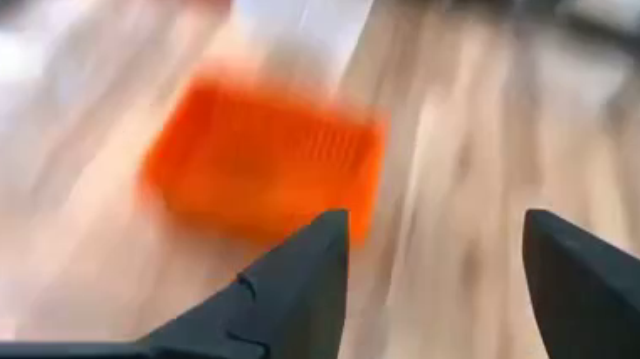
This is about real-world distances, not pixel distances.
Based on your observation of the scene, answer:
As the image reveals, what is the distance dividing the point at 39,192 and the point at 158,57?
0.167m

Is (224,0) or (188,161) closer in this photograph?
(188,161)

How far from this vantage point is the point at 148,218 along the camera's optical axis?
1.407ft

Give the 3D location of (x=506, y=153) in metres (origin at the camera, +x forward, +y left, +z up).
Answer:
(0.532, -0.189, 0.026)

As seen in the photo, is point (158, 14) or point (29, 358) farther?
point (158, 14)

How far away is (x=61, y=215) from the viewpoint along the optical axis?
0.419 meters

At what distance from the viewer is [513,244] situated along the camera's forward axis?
0.467m

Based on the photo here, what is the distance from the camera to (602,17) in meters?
0.700

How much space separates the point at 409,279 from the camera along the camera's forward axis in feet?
1.419

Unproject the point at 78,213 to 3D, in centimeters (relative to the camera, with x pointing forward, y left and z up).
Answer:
(42.2, 17.2, -2.4)

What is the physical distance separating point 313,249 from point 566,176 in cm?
50.8

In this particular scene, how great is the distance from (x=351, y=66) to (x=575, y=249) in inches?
19.87

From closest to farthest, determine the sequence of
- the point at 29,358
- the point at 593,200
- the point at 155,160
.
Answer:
the point at 29,358 → the point at 155,160 → the point at 593,200

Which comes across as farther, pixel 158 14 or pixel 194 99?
pixel 158 14

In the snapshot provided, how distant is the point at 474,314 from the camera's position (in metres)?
0.423

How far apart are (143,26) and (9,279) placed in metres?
0.270

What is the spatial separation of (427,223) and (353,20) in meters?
0.275

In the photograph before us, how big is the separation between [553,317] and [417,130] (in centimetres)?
45.2

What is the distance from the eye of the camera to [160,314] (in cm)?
38.8

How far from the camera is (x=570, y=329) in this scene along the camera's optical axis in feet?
0.270

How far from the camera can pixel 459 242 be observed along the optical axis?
1.508 ft

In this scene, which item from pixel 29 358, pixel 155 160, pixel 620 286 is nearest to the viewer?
pixel 29 358

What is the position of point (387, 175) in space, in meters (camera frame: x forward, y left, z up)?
(0.488, -0.062, 0.004)
